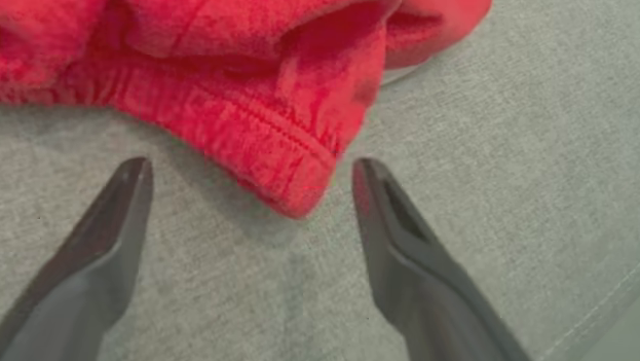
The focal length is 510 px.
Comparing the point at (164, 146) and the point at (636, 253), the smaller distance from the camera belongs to the point at (164, 146).
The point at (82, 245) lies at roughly 0.077 metres from the camera.
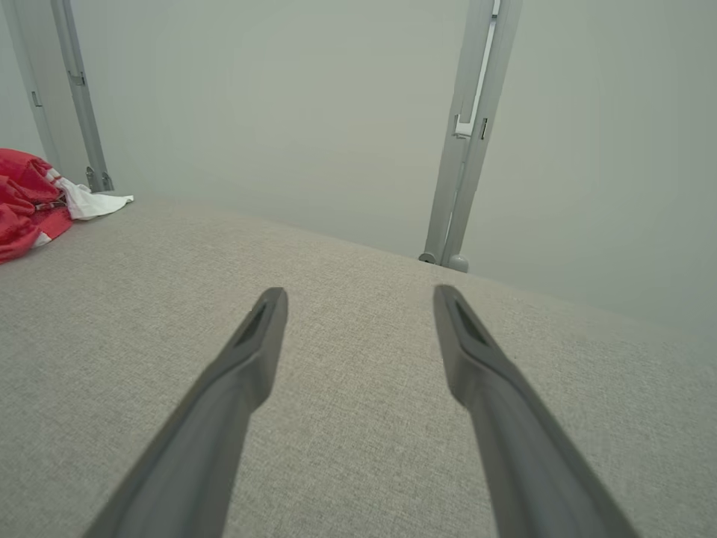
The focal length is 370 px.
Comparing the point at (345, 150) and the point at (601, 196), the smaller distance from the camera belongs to the point at (601, 196).
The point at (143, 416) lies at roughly 0.226 metres from the camera.
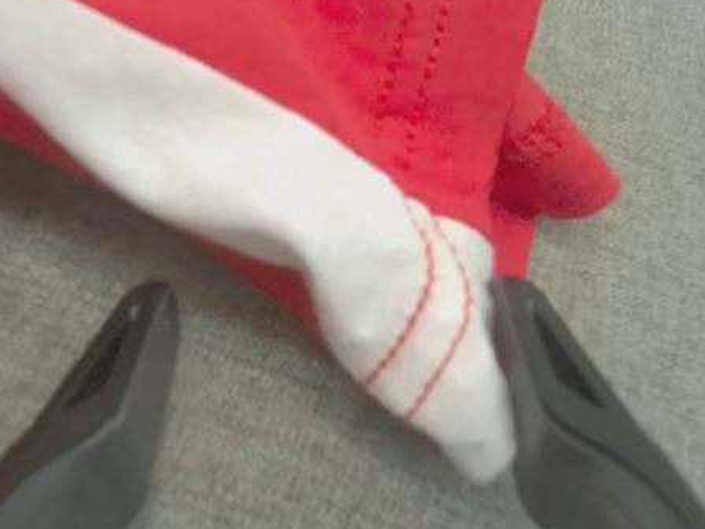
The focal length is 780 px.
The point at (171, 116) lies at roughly 0.083 metres from the camera.
